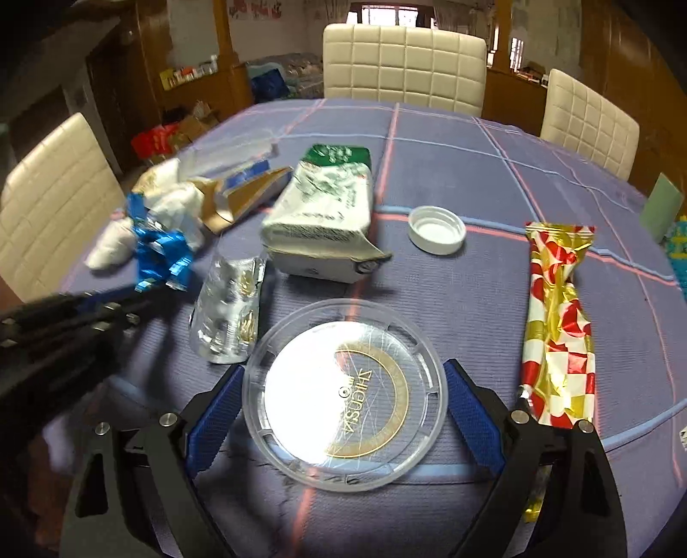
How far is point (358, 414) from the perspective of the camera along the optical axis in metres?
0.107

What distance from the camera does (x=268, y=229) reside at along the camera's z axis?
123 millimetres

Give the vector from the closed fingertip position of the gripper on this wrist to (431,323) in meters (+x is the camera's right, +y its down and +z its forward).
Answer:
(0.045, -0.020, 0.004)

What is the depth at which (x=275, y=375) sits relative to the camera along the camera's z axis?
0.118m

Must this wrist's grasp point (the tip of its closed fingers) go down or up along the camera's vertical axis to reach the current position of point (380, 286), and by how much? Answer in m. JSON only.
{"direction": "up", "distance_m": 0.040}

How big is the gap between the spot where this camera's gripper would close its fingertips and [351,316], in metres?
0.025

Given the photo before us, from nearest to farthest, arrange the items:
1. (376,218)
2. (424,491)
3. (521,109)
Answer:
(424,491) → (376,218) → (521,109)

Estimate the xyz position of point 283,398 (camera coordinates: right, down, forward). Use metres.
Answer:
(-0.027, 0.048, 0.112)

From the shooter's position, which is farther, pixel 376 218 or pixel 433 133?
pixel 433 133

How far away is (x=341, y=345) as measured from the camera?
125 mm

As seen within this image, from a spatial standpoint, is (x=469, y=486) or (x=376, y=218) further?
(x=376, y=218)

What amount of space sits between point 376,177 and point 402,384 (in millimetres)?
184

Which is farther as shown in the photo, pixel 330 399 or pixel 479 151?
pixel 479 151

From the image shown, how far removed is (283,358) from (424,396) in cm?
6.9

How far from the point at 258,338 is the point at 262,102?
2.787m

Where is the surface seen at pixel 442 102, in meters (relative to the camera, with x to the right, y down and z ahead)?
(0.237, -0.451, 0.477)

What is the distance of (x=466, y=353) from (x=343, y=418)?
2.69 inches

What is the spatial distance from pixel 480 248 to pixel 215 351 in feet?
0.584

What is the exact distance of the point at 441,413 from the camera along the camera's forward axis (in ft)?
0.338

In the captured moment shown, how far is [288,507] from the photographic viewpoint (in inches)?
3.22

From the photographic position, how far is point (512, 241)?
0.562 feet

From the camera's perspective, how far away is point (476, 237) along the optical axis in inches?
6.81

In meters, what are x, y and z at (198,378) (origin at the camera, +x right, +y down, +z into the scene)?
(-0.075, 0.045, 0.118)

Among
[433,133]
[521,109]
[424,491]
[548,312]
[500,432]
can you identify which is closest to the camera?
[500,432]

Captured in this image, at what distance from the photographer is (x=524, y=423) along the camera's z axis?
0.207 feet

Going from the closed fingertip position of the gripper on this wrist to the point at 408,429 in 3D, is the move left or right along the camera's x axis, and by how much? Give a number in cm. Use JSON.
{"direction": "right", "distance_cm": 2.7}

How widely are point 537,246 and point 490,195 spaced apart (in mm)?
84
